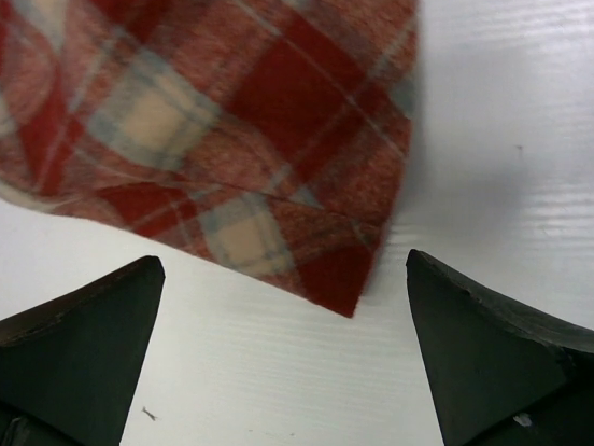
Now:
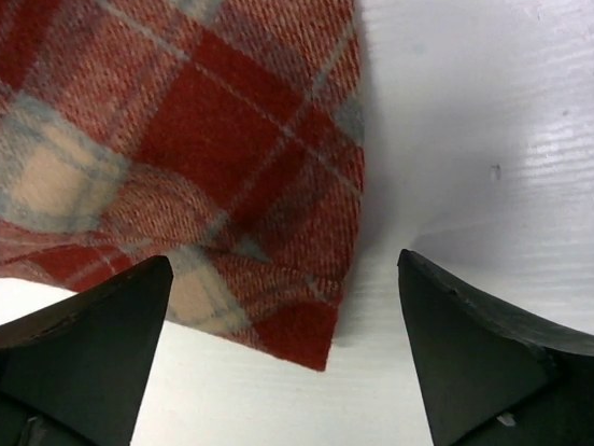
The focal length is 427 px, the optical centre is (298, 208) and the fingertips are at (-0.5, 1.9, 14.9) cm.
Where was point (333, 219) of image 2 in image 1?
[379, 176]
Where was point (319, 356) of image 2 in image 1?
[351, 301]
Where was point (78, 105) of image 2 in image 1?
[187, 61]
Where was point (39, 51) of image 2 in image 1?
[164, 17]
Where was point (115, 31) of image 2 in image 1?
[225, 8]
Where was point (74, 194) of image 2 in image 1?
[171, 133]
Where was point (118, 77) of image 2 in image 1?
[223, 43]
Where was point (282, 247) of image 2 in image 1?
[334, 196]
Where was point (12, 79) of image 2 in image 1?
[141, 36]
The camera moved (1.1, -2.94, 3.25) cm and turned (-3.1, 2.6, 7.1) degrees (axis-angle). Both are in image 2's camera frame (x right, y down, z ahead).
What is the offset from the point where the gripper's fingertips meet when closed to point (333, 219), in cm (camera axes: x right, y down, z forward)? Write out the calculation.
Match in image 1: (379, 176)
Lens distortion: small
With the camera's turn undone = (379, 176) rotated by (3.1, -2.6, -7.1) degrees = (354, 144)
Parallax in y = 144 − 219 = -75 px
Pixels from centre = 144 − 208 = -64 px
Depth = (focal length × move down − pixels from centre × move ahead) ÷ parallax = (427 × (-2.94) − (-64) × 3.25) ÷ (-75) = (-1255.38 − (-208)) ÷ (-75) = -1047.38 ÷ (-75) = 14.0 cm
Right of the camera = (x − centre x) × depth ÷ focal length = (333 − 298) × 14.0 ÷ 427 = 1.1 cm
Down from the camera = (y − centre y) × depth ÷ focal length = (219 − 208) × 14.0 ÷ 427 = 0.4 cm
From the fingertips = (right, down, depth) − fingertips = (1.1, 0.4, 14.0) − (-0.5, 1.9, 14.9) = (1.6, -1.5, -0.9) cm
Between the fingers? maybe
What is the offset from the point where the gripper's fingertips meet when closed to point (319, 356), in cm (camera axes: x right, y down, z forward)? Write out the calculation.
Match in image 1: (351, 301)
Lens distortion: small
With the camera's turn undone = (351, 301) rotated by (3.1, -2.6, -7.1) degrees = (341, 271)
Parallax in y = 271 − 356 = -85 px
Pixels from centre = 271 − 208 = 63 px
Depth = (focal length × move down − pixels from centre × move ahead) ÷ parallax = (427 × (-2.94) − 63 × 3.25) ÷ (-85) = (-1255.38 − 204.75) ÷ (-85) = -1460.13 ÷ (-85) = 17.2 cm
Right of the camera = (x − centre x) × depth ÷ focal length = (319 − 298) × 17.2 ÷ 427 = 0.8 cm
Down from the camera = (y − centre y) × depth ÷ focal length = (356 − 208) × 17.2 ÷ 427 = 6.0 cm
From the fingertips = (right, down, depth) − fingertips = (0.8, 6.0, 17.2) − (-0.5, 1.9, 14.9) = (1.3, 4.1, 2.3) cm
Between the fingers? no
